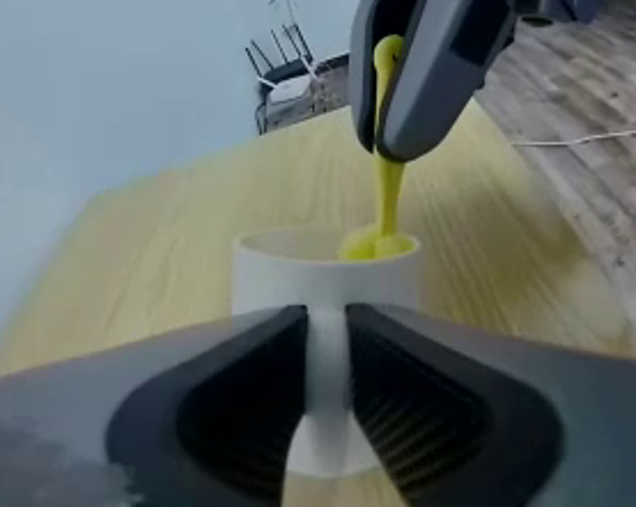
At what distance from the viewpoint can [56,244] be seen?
48.3 centimetres

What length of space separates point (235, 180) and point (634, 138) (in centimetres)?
139.1

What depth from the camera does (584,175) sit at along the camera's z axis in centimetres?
100.6

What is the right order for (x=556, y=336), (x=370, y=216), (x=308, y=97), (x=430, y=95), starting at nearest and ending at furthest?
(x=430, y=95) < (x=556, y=336) < (x=370, y=216) < (x=308, y=97)

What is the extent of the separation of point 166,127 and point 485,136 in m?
0.77

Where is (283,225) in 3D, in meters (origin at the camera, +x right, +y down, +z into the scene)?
(-0.032, -0.025, 0.327)

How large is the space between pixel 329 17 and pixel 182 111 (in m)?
1.58

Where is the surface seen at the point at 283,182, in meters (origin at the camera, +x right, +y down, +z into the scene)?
(-0.037, -0.076, 0.373)

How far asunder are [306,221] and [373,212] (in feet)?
0.20

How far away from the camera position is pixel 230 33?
128.0 centimetres

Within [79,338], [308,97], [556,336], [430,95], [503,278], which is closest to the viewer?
[430,95]

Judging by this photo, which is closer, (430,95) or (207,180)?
(430,95)

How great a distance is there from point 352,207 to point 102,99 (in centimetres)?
59.4

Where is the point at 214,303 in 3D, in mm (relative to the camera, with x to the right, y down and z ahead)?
(-85, 44, 297)

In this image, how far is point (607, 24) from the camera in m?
1.37

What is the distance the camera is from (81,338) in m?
0.32

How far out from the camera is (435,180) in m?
0.29

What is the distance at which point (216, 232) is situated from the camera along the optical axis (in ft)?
1.18

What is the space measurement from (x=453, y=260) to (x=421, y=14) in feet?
0.55

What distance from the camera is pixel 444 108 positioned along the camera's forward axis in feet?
0.39

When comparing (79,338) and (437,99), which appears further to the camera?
(79,338)

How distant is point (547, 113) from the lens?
1.23 meters
